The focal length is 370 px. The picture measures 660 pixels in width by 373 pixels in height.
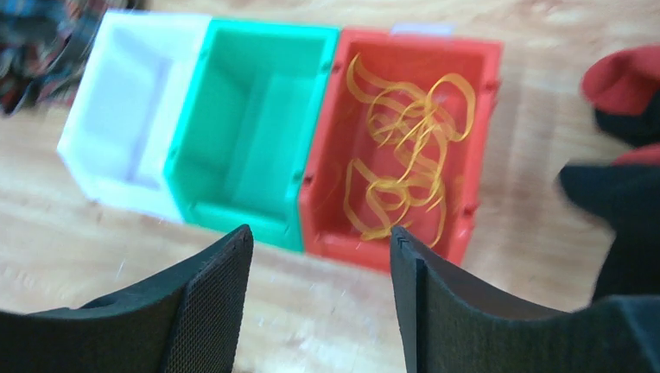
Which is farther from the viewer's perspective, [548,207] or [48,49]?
[48,49]

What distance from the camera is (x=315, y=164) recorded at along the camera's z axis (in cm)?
27.3

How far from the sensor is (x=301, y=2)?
399 mm

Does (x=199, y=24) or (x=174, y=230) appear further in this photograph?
(x=174, y=230)

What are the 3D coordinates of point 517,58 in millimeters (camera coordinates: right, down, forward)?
(169, -115, 328)

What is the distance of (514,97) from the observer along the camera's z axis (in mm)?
322

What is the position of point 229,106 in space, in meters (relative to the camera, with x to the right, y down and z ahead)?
(-0.097, -0.077, 0.361)

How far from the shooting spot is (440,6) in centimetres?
35.6

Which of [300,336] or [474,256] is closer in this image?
[474,256]

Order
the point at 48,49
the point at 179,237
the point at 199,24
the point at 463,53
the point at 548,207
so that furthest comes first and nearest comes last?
1. the point at 48,49
2. the point at 179,237
3. the point at 199,24
4. the point at 548,207
5. the point at 463,53

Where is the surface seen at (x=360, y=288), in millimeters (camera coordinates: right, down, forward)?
(27, 90, 326)

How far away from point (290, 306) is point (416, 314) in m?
0.26

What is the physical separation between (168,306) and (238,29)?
0.29 metres

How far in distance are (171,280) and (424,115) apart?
25.8 cm

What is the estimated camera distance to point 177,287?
8.4cm

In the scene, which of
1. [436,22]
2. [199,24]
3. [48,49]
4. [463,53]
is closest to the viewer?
[463,53]

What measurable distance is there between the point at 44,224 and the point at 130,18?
0.859 ft

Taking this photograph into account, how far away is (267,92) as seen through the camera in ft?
1.26

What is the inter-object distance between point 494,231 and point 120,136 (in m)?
0.38

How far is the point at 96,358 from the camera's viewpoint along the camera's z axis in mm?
53

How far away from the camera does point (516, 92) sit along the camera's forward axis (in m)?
0.32

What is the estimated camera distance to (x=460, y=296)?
78 millimetres

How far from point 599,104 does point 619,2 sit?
0.370 ft
